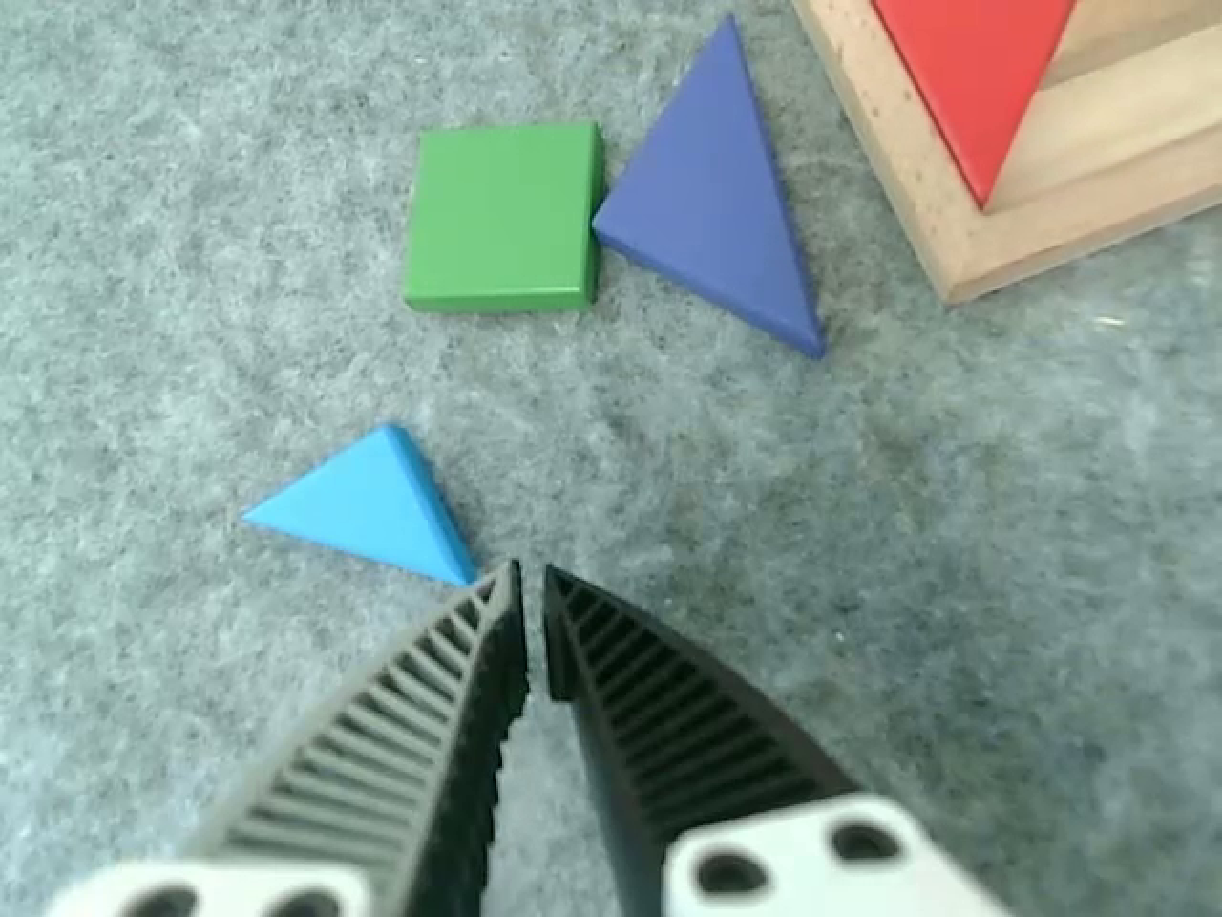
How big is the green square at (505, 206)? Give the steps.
Physical size ≈ 3.6 cm
Edges: (505, 127), (505, 312)
Apparent size = 312 − 127 = 185 px
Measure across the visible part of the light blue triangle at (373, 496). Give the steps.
Physical size ≈ 2.3 cm
Edges: (357, 554), (395, 426)
Apparent size = √((395 − 357)² + (554 − 426)²) = 134 px
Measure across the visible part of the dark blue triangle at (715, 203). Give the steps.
Physical size ≈ 3.3 cm
Edges: (598, 238), (781, 184)
Apparent size = √((781 − 598)² + (238 − 184)²) = 191 px
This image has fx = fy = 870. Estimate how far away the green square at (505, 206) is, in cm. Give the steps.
Depth = focal length × physical size ÷ apparent size = 870 × 3.6 ÷ 185 = 16.9 cm
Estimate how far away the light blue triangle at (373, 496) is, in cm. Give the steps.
Depth = focal length × physical size ÷ apparent size = 870 × 2.3 ÷ 134 = 14.9 cm
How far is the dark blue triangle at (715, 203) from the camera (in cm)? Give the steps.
Depth = focal length × physical size ÷ apparent size = 870 × 3.3 ÷ 191 = 15.0 cm
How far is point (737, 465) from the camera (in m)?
0.149
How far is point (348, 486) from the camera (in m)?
0.151
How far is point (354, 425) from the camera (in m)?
0.163
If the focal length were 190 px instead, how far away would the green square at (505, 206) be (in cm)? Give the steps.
Depth = focal length × physical size ÷ apparent size = 190 × 3.6 ÷ 185 = 3.7 cm
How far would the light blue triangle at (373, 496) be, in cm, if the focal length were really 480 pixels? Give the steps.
Depth = focal length × physical size ÷ apparent size = 480 × 2.3 ÷ 134 = 8.2 cm
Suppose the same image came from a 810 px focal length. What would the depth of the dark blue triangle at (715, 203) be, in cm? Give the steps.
Depth = focal length × physical size ÷ apparent size = 810 × 3.3 ÷ 191 = 14.0 cm
